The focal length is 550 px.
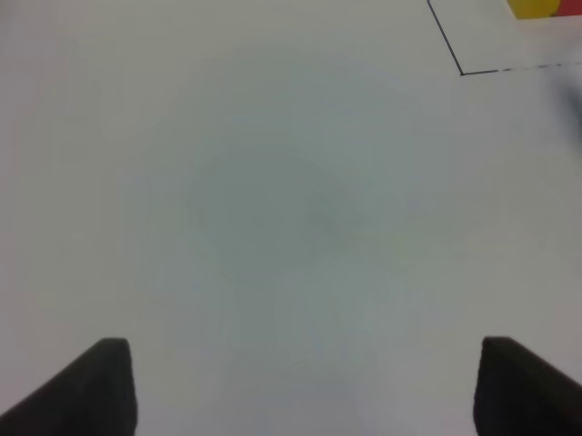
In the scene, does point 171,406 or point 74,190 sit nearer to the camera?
point 171,406

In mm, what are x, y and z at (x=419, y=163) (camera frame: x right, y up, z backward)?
(102, 48, -457)

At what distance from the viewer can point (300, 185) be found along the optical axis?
1.455 ft

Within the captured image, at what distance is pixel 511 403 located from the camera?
0.106 meters

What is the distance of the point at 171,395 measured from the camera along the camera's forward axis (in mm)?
339

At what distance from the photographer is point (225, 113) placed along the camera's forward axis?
496 mm

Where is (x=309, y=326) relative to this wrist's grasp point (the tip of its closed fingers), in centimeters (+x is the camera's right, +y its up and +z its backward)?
(0.6, -4.0, -24.4)

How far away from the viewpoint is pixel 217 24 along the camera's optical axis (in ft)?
1.888

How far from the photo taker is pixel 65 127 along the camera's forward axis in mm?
485

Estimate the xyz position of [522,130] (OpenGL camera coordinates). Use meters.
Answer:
(0.194, 0.078, -0.478)

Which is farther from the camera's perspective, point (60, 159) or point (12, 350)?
point (60, 159)

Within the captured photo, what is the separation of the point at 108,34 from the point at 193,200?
0.244 metres

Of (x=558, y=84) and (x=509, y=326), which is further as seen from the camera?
(x=558, y=84)

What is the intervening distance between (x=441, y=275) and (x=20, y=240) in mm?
308

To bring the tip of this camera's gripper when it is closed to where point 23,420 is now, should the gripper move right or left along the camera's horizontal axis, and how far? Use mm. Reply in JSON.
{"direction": "left", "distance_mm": 45}

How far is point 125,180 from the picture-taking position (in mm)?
448

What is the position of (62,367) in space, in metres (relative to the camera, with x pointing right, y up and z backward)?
(-0.147, -0.092, -0.351)

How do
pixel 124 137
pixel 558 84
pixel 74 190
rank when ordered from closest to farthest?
pixel 74 190
pixel 124 137
pixel 558 84

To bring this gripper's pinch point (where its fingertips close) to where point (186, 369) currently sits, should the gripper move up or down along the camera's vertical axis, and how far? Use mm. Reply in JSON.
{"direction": "down", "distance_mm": 63}

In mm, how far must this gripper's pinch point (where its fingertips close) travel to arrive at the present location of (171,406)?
240

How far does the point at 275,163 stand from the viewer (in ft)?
1.506

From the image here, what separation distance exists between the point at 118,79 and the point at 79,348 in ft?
0.900

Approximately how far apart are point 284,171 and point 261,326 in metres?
0.141

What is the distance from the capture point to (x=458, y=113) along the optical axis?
49.2 cm

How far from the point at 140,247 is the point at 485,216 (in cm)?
26.0

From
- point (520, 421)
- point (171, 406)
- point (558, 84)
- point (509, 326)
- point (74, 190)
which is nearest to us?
point (520, 421)

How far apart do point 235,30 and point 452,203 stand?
294mm
